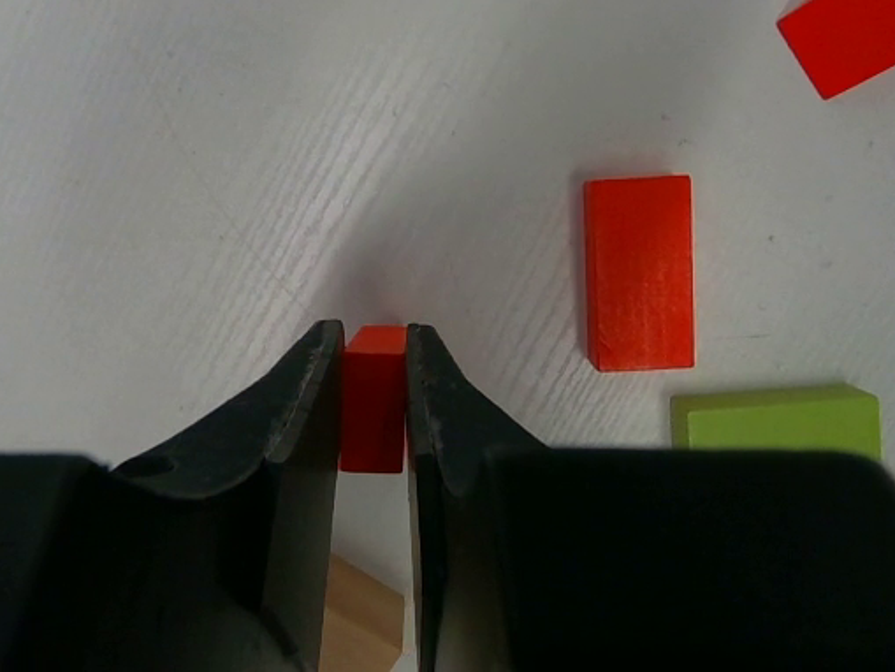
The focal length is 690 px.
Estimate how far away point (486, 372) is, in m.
0.190
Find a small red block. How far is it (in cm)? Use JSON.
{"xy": [375, 368], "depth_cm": 13.1}
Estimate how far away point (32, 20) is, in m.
0.185
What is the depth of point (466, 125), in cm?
18.4
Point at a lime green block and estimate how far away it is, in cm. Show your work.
Position in the image: (800, 417)
Endpoints: (671, 411), (880, 423)
Apparent size = sqrt((880 - 671)**2 + (423 - 411)**2) = 209 px
Actual size ~ 5.2 cm
Distance = focal length * actual size / apparent size = 690 * 5.2 / 209 = 17.2 cm
